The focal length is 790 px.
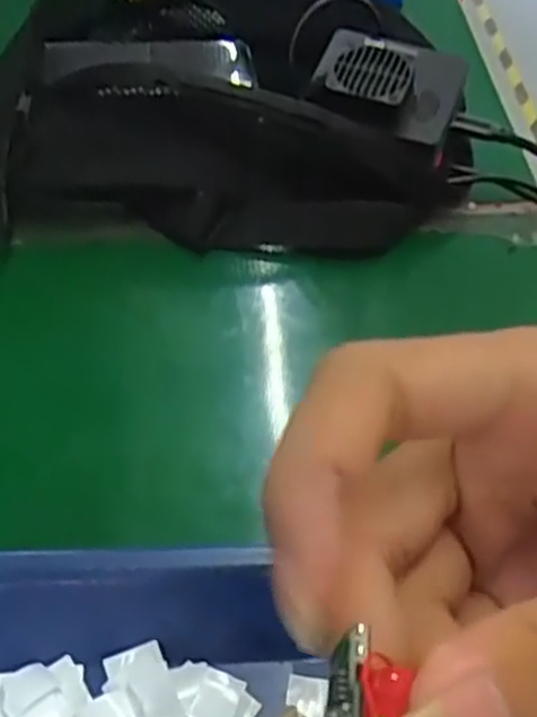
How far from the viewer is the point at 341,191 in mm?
425

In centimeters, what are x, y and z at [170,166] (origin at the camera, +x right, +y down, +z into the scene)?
(-5.1, -9.9, 42.5)

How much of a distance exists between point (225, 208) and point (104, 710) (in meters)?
0.26

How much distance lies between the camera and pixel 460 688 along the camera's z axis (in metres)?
0.11

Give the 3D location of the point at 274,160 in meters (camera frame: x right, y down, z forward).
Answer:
(0.003, -0.101, 0.422)

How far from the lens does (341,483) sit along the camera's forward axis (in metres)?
0.12

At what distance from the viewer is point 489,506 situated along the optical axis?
0.522 ft

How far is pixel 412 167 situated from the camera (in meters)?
0.42

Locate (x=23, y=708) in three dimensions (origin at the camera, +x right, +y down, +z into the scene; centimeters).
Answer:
(-8.2, 11.7, 25.5)

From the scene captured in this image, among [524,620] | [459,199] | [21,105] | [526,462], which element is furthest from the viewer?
[459,199]

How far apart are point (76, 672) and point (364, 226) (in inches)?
10.20

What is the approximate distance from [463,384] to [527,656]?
0.156ft

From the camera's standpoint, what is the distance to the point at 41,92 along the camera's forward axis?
1.355 feet

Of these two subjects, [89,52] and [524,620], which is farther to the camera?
[89,52]

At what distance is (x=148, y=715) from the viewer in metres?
0.26

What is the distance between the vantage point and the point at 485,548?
0.538ft

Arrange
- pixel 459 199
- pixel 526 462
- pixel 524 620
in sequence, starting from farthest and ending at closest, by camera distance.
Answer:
pixel 459 199
pixel 526 462
pixel 524 620

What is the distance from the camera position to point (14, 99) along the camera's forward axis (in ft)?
1.34

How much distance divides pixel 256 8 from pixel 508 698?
44.2cm

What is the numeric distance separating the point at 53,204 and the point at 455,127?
22.5cm

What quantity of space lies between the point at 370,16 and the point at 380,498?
37.0cm

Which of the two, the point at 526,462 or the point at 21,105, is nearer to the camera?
the point at 526,462

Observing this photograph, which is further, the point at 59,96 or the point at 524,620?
the point at 59,96
